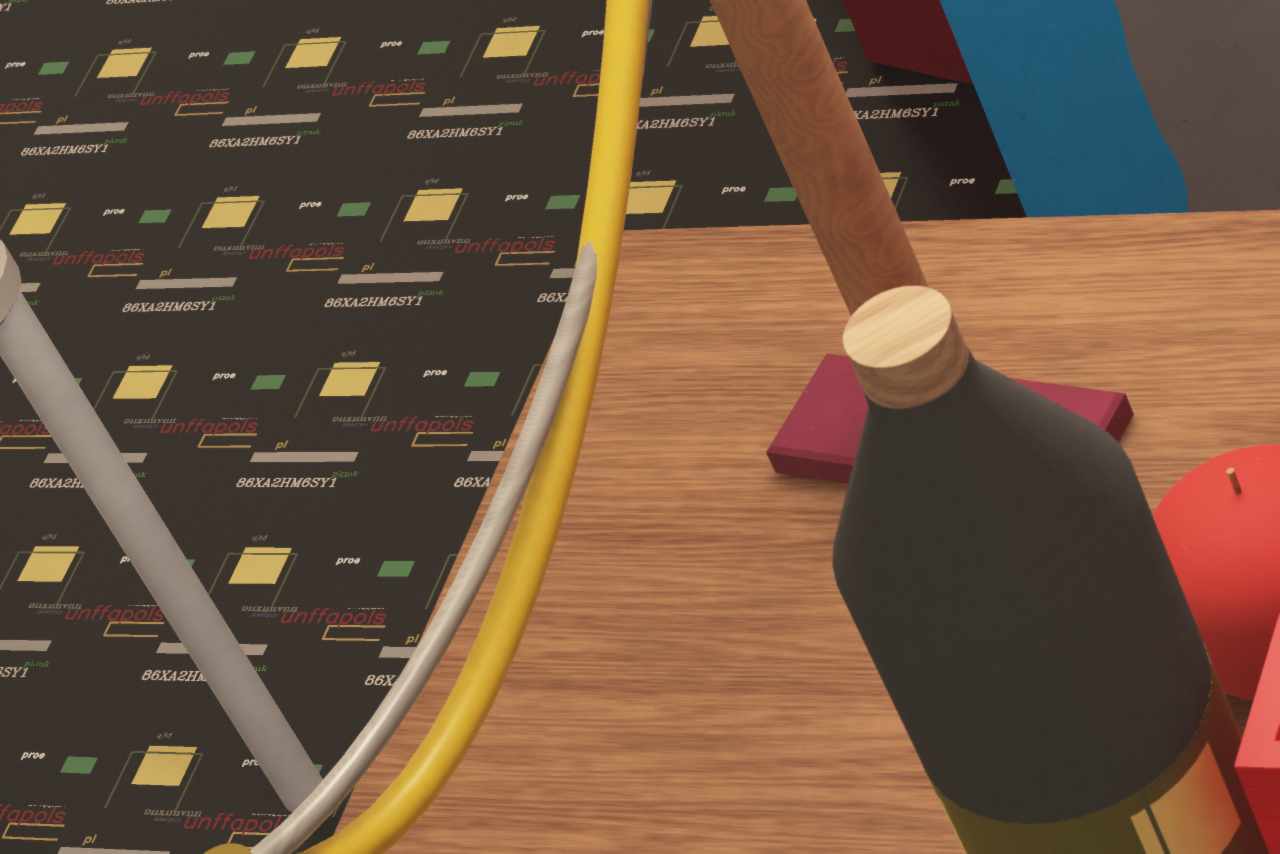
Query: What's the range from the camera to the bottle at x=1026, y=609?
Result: 4 feet
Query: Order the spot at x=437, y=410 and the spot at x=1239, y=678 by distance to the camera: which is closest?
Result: the spot at x=1239, y=678
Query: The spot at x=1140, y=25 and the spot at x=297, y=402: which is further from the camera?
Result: the spot at x=297, y=402
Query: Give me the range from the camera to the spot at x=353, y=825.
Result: 4 feet
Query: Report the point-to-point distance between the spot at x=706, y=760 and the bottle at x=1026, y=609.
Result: 1 foot
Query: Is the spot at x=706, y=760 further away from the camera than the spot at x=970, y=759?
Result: yes
